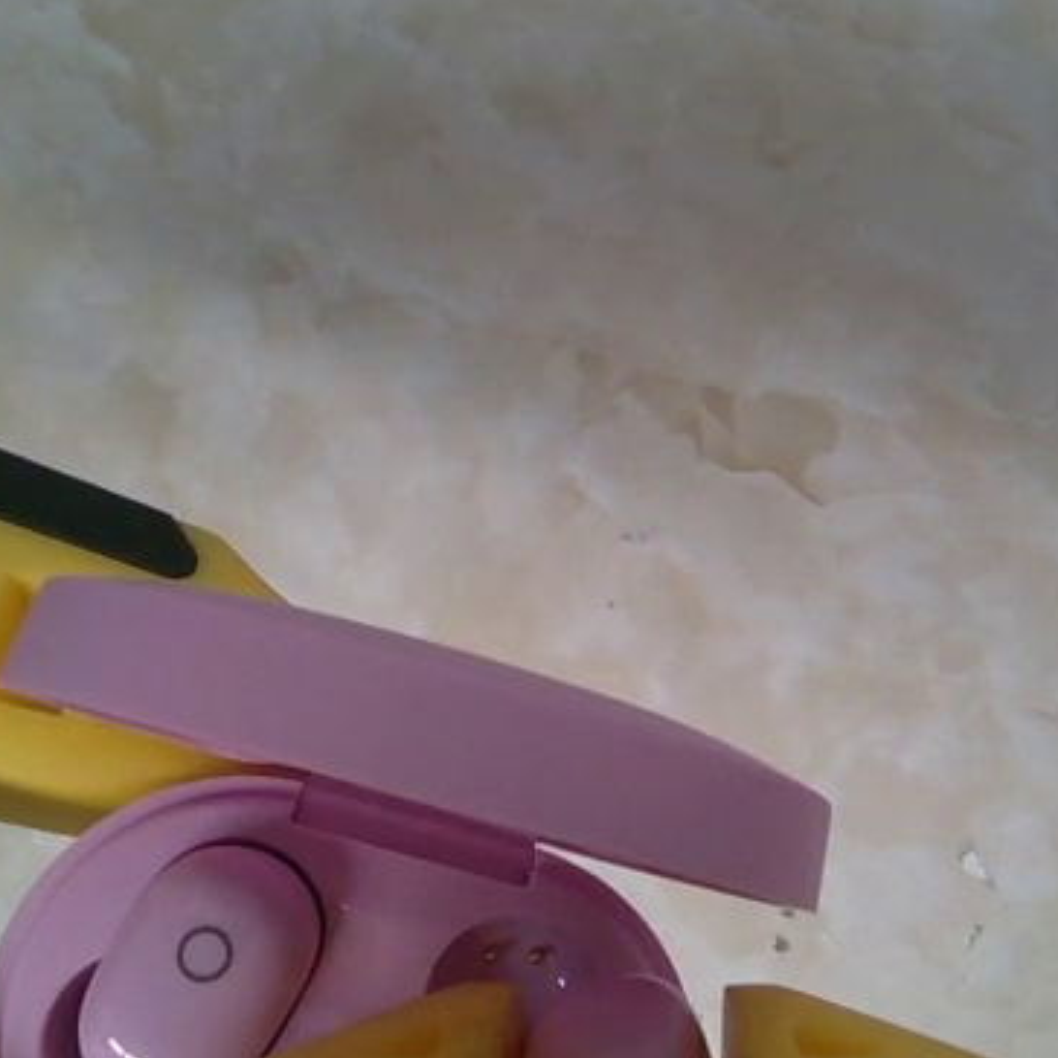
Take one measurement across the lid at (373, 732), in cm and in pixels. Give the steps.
Actual size ≈ 5.6 cm
Endpoints: (26, 626), (820, 870)
Apparent size = √((820 - 26)² + (870 - 626)²) = 831 px
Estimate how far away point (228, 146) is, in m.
0.33
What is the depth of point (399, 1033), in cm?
8.1
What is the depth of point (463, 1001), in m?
0.09
